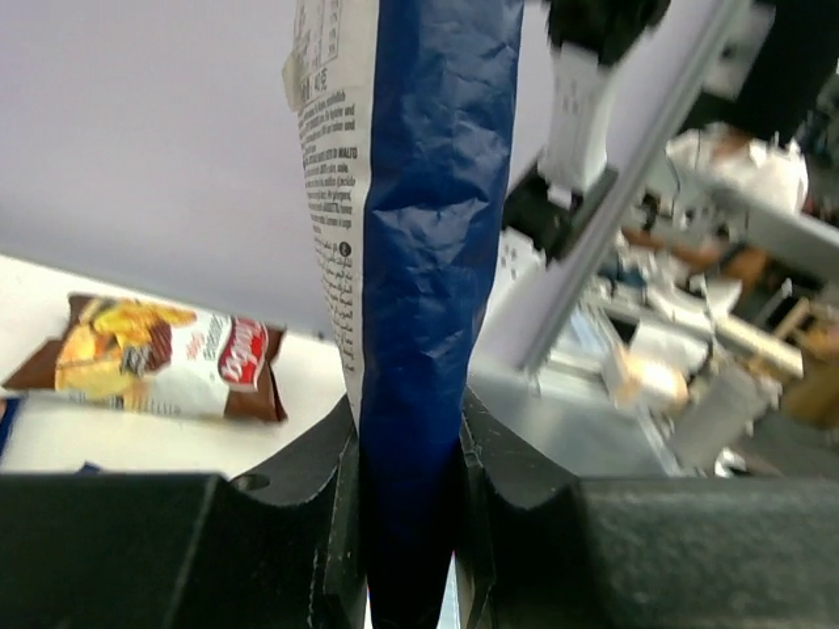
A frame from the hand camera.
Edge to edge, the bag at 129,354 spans 13.3 centimetres.
